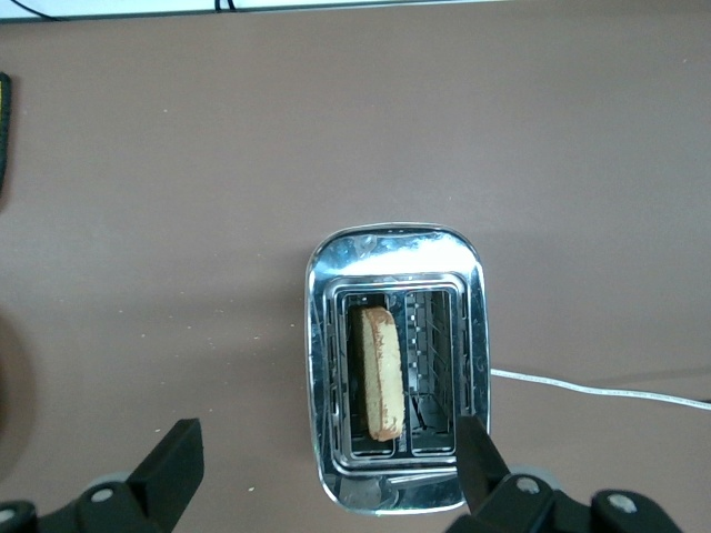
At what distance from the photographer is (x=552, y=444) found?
21.18 inches

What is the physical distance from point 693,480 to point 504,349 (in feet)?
0.96

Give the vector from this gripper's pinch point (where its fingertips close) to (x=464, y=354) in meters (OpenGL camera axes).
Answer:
(0.101, -0.014, -0.200)

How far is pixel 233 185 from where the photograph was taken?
53.4 centimetres

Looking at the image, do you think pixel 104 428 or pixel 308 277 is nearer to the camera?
pixel 308 277

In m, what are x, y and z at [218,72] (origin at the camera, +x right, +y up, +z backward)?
(-0.173, 0.243, -0.530)

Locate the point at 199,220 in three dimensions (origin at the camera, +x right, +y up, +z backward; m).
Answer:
(-0.198, 0.060, -0.536)

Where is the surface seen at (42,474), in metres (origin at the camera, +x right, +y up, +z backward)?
(-0.405, -0.265, -0.548)

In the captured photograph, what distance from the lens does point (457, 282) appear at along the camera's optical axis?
0.36 m

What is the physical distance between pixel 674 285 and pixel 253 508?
0.60 metres

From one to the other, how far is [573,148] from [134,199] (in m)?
0.55

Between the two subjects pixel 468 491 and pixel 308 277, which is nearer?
pixel 468 491

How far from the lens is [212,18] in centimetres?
52.9

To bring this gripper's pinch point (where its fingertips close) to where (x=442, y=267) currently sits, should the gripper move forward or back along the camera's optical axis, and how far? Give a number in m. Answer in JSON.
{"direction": "forward", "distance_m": 0.191}

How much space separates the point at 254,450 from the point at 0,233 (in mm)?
423

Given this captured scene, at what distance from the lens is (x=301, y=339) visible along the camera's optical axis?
53.9 cm

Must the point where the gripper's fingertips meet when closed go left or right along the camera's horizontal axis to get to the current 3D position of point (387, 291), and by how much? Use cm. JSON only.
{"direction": "right", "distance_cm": 3.5}

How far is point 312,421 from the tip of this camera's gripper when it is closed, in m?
0.22

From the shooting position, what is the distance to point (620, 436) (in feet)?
1.76

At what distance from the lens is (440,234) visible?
35.6 cm

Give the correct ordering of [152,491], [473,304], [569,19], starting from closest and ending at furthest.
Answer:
[152,491] < [473,304] < [569,19]

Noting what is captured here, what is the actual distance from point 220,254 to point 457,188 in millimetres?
305

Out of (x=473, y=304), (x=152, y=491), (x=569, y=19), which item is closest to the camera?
(x=152, y=491)

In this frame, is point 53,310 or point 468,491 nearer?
point 468,491

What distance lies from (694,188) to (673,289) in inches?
5.02

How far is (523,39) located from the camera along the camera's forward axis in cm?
52.5

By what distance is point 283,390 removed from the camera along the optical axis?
541mm
